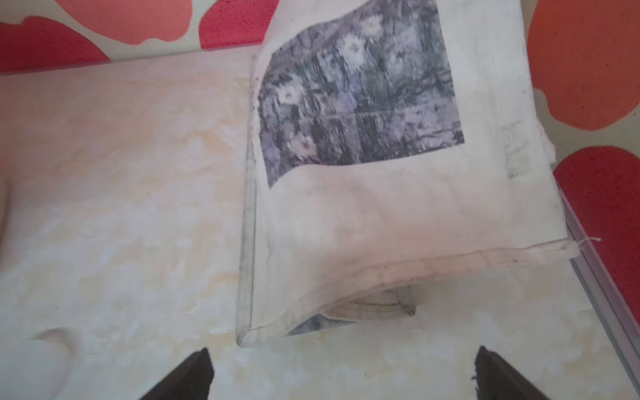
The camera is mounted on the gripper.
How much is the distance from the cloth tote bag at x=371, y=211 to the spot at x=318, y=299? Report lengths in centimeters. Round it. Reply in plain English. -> Looks like 6cm.
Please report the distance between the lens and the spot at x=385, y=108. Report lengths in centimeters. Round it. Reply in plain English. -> The camera is 23cm from the spot at x=385, y=108.
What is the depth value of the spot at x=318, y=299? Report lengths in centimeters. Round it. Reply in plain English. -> I'd estimate 17cm.
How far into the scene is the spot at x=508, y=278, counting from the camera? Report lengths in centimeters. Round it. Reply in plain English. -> 24cm, roughly.
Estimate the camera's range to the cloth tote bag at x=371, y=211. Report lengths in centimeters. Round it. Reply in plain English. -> 19cm or so.
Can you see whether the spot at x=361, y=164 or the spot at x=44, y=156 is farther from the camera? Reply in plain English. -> The spot at x=44, y=156 lies farther out.
